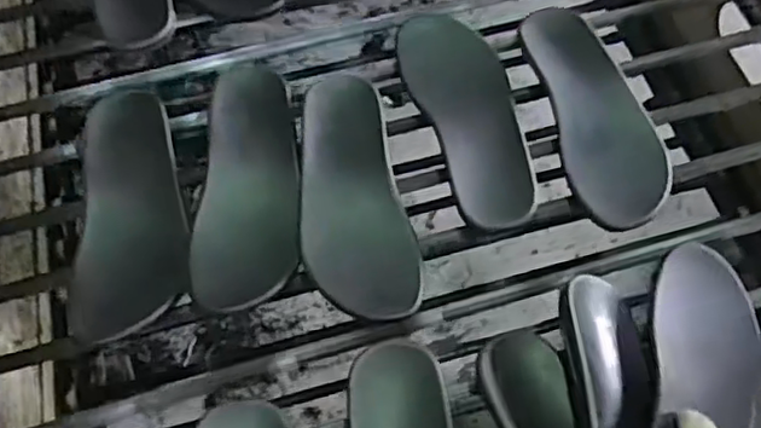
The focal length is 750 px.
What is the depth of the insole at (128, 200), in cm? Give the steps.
Edge pixels: (144, 89), (123, 337)
True size ~ 21.4 cm
Apparent size = sqrt((144 - 123)**2 + (337 - 89)**2) = 249 px
Depth = focal length * true size / apparent size = 750 * 21.4 / 249 = 64.5 cm
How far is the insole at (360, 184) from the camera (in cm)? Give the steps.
Edge pixels: (316, 81), (380, 321)
True size ~ 21.1 cm
Apparent size = sqrt((380 - 316)**2 + (321 - 81)**2) = 248 px
Depth = focal length * true size / apparent size = 750 * 21.1 / 248 = 63.8 cm
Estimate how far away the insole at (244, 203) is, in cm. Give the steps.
Edge pixels: (243, 64), (243, 309)
True size ~ 21.2 cm
Apparent size = 309 - 64 = 245 px
Depth = focal length * true size / apparent size = 750 * 21.2 / 245 = 64.9 cm
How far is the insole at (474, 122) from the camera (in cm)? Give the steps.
Edge pixels: (426, 15), (519, 226)
True size ~ 20.9 cm
Apparent size = sqrt((519 - 426)**2 + (226 - 15)**2) = 231 px
Depth = focal length * true size / apparent size = 750 * 20.9 / 231 = 67.9 cm
